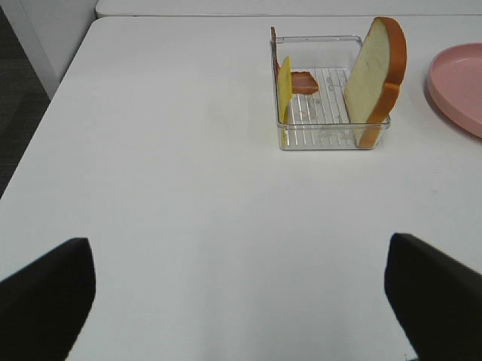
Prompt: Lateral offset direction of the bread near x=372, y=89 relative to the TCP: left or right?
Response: right

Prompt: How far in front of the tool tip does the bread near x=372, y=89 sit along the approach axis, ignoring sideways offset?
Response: 334 mm

